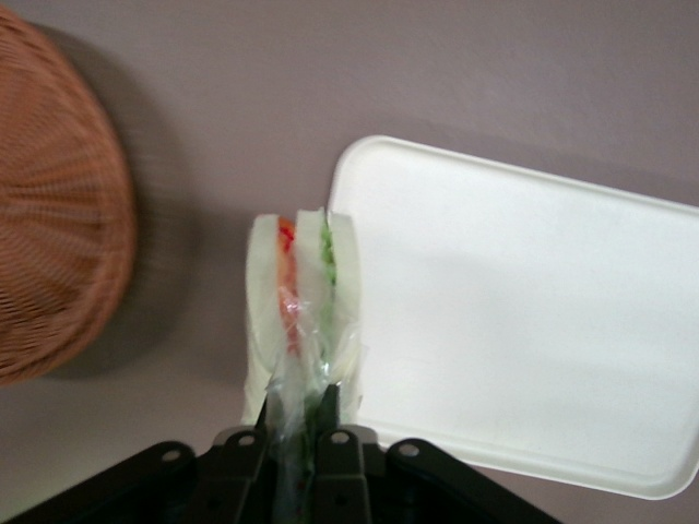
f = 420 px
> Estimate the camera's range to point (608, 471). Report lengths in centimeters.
Approximately 40.1 centimeters.
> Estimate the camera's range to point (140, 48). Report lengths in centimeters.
Approximately 32.3 centimeters.
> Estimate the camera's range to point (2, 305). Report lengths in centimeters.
Approximately 35.9 centimeters.
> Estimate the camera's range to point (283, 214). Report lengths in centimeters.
Approximately 35.3 centimeters.
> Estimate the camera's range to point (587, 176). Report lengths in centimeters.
Approximately 34.0 centimeters.
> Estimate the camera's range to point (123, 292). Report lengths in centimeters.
Approximately 37.0 centimeters.
